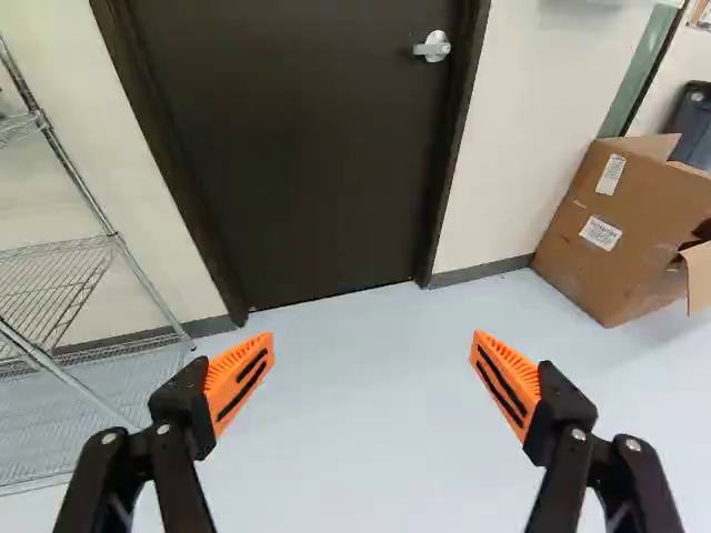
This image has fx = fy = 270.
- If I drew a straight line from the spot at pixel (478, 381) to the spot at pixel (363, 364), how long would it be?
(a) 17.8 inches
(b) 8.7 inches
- a
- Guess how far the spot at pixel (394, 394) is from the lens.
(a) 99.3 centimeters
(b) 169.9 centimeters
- a
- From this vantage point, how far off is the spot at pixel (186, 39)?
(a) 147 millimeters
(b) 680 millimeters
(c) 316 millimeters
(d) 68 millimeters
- b
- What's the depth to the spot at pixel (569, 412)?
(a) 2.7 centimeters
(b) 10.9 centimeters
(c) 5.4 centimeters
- b
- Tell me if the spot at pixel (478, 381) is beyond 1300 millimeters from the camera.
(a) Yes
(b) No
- b
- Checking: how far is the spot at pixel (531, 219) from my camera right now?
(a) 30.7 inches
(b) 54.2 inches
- b
